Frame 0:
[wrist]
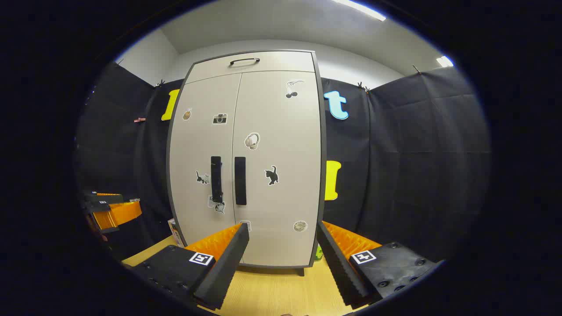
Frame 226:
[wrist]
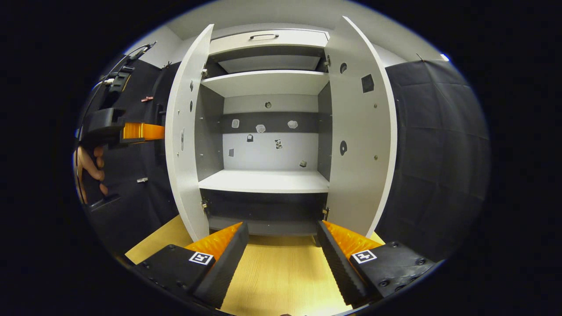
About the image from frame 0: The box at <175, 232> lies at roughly 421 mm from the camera.
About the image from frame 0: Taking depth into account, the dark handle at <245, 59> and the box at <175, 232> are 874 mm apart.
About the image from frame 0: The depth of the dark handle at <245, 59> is 379 mm.
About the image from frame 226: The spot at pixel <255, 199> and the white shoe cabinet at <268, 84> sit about 610 mm from each other.
